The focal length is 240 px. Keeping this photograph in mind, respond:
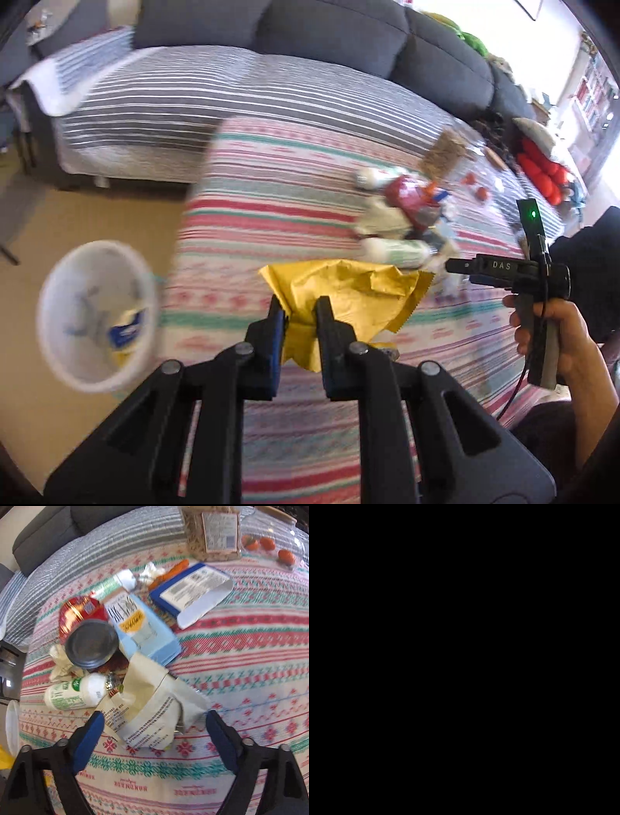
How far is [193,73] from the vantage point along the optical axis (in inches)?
16.04

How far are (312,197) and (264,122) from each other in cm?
19.4

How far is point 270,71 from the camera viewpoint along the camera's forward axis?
0.53 metres

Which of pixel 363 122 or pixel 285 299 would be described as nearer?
pixel 285 299

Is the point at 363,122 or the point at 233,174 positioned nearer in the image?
the point at 233,174

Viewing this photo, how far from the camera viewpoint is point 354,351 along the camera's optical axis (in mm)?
74

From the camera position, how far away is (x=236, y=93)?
0.41m

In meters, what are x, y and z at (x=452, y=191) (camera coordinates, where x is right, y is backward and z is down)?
(0.353, -0.464, -0.123)

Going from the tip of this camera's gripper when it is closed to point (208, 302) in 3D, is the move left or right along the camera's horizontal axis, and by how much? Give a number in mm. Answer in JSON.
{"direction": "left", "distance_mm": 88}

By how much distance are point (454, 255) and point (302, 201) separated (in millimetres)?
229

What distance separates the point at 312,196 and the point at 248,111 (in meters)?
0.26

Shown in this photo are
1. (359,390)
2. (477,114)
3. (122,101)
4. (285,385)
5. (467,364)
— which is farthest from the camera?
(477,114)

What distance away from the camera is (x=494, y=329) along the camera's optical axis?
268 mm

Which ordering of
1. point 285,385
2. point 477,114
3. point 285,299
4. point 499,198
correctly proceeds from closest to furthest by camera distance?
1. point 285,299
2. point 285,385
3. point 499,198
4. point 477,114

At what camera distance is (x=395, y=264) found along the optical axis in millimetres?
263

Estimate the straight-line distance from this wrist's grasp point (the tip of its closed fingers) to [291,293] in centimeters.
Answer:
1.3

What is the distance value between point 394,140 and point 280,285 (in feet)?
1.64

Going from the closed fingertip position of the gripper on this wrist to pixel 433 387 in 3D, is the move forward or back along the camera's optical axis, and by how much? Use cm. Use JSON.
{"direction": "back", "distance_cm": 7.6}

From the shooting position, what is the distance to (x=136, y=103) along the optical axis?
1.217ft

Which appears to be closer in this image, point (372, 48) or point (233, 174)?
point (233, 174)

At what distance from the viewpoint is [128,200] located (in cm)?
61.1

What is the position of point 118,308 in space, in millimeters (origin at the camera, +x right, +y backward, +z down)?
(-314, -312, 110)

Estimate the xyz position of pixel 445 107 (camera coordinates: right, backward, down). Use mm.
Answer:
(668, -814, -629)

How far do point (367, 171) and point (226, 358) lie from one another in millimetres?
341

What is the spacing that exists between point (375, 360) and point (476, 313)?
326 millimetres

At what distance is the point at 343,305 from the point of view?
0.451 ft

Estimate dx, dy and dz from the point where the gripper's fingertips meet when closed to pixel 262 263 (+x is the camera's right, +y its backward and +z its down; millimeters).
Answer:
(-40, -123, -14)
